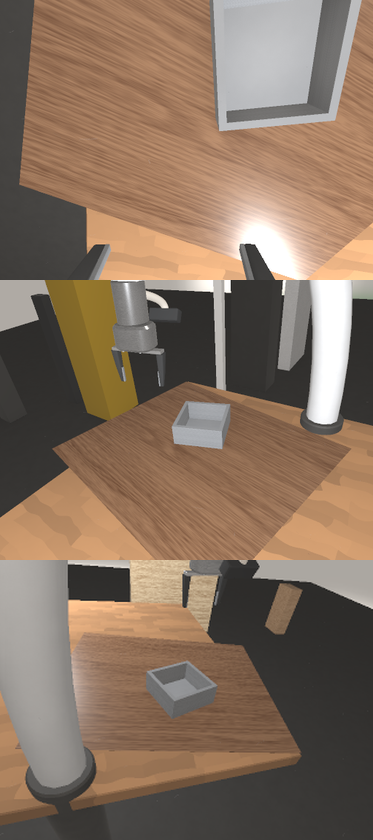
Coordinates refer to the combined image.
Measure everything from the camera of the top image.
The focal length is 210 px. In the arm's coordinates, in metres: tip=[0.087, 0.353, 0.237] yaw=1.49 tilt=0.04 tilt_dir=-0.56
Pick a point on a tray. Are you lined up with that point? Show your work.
Tray: at (282, 48)
Where the gripper would land: (186, 141)
Offset right in the picture: about 0.097 m
Offset up in the picture: about 0.100 m
Picture right, in the arm's axes = (cos(yaw), sin(yaw)) = (cos(1.49), sin(1.49)) = (0.081, 0.997)
Picture up, in the arm's axes = (-sin(yaw), cos(yaw)) = (-0.997, 0.081)
Move = offset right * picture right + offset up * picture up = 0.097 * (0.081, 0.997) + 0.100 * (-0.997, 0.081) = (-0.092, 0.105) m
Goal = tip + move = (0.087, 0.353) + (-0.092, 0.105) = (-0.005, 0.458) m
Length of the move = sqrt((-0.092)^2 + 0.105^2) = 0.140 m
Lined up (within 0.02 m)? 0.140 >= 0.02, so no
